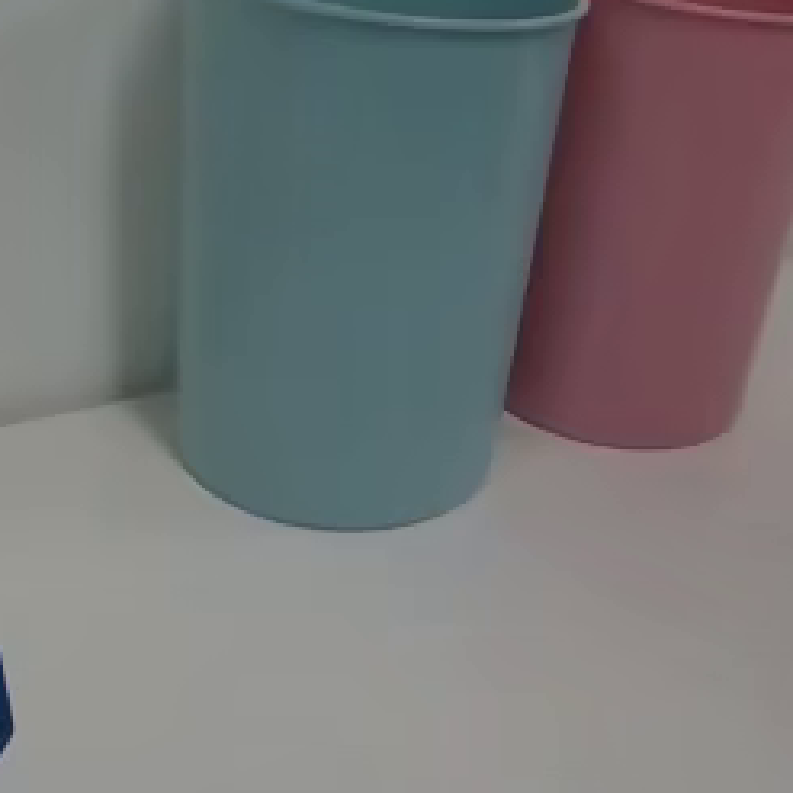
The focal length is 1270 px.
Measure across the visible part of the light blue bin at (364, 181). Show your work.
True size: about 14.1 cm
Edge pixels: (184, 204), (526, 261)
Size in the image = sqrt((526 - 184)^2 + (261 - 204)^2) = 347 px
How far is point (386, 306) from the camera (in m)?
0.493
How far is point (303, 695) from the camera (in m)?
0.441
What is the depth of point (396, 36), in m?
0.441
